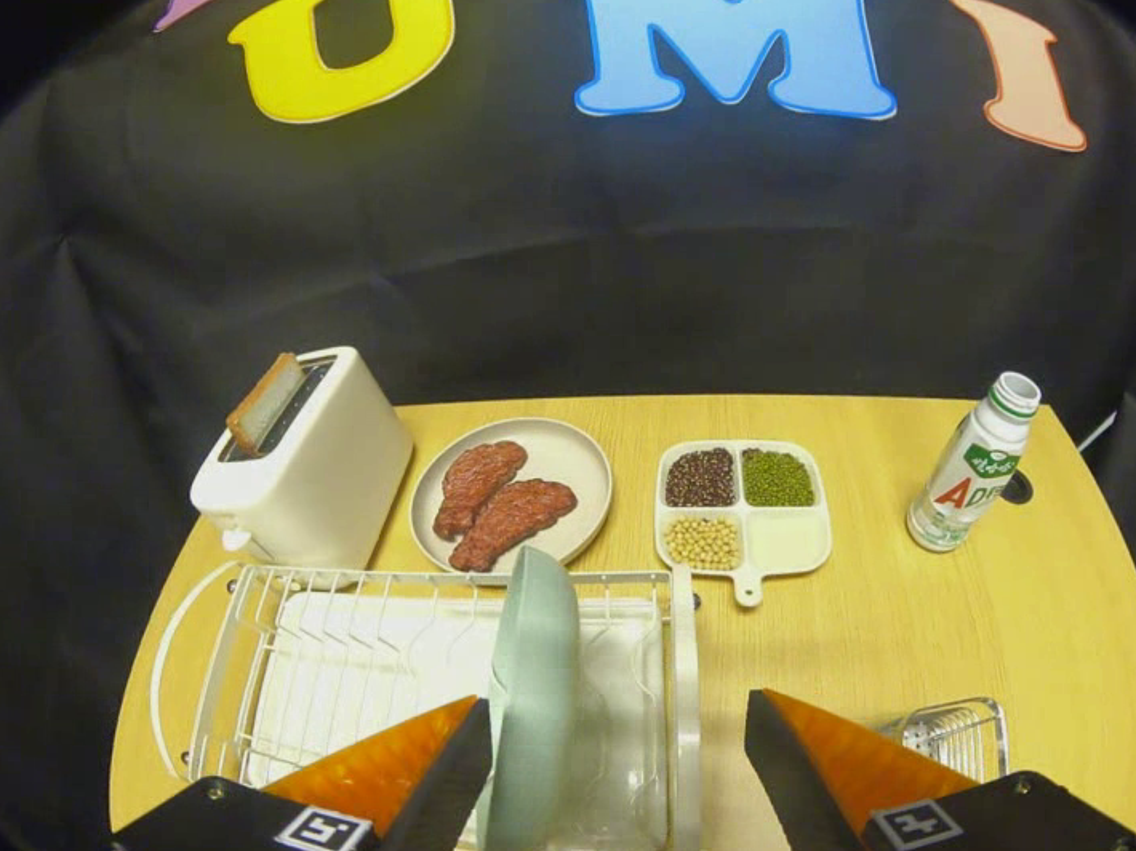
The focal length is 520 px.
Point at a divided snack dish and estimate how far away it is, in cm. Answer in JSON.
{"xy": [783, 535], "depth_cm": 43.9}
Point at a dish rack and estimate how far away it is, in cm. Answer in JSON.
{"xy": [349, 650], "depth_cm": 39.2}
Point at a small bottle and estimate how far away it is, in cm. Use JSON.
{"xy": [983, 455], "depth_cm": 32.2}
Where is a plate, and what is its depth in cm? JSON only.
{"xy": [564, 455], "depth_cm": 53.1}
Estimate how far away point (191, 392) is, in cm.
61.6
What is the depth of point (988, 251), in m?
0.464
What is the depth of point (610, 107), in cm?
38.4
